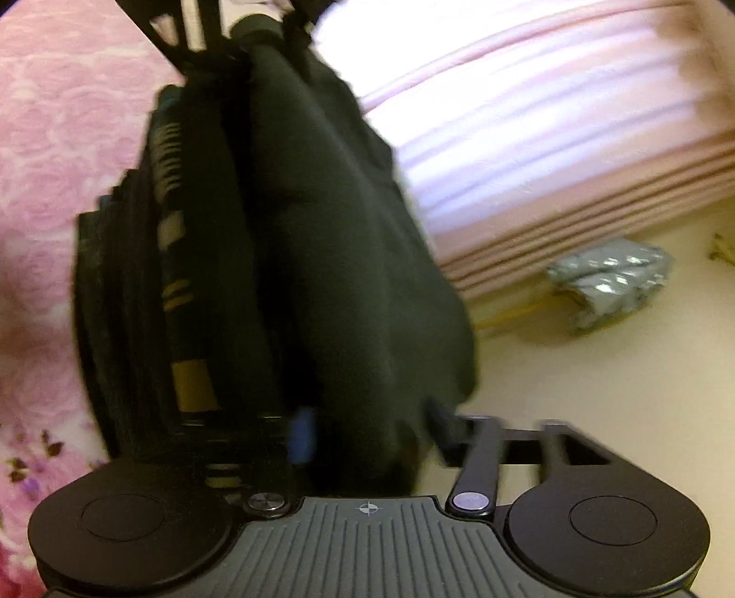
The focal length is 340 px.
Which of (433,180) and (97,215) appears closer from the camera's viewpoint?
(97,215)

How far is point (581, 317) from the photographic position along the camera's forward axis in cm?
155.4

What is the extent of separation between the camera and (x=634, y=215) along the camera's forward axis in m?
1.591

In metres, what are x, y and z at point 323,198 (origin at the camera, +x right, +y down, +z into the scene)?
(-0.016, -0.038, 0.127)

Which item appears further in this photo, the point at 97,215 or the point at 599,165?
the point at 599,165

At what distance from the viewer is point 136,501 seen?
4.7 centimetres

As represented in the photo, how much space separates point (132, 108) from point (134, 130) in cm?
6.2

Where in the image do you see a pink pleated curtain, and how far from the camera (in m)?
(555,133), 1.508 m

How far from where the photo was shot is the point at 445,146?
66.64 inches

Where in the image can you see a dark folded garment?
(332,251)

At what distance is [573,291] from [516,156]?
2.512 ft

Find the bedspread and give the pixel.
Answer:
[43,157]

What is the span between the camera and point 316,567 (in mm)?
40

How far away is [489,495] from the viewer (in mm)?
56

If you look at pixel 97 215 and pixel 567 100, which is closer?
pixel 97 215

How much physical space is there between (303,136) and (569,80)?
1.945 metres

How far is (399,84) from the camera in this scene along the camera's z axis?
5.148 ft

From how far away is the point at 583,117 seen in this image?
141.2cm

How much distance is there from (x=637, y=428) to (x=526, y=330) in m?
0.974

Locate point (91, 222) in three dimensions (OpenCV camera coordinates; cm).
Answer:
(-34.9, -10.2, 32.9)
